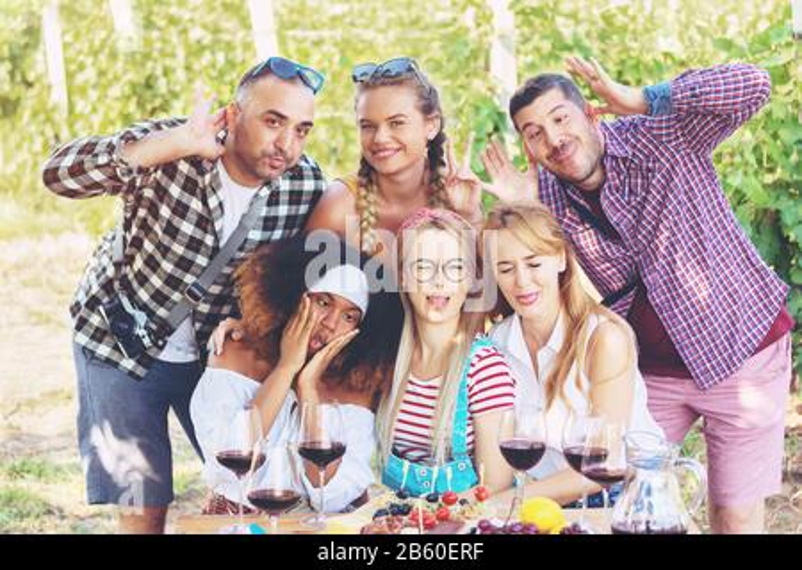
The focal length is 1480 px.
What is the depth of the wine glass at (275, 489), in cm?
399.0
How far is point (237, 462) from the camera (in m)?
4.14
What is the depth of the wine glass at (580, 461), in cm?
403.7
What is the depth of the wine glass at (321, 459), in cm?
422.7
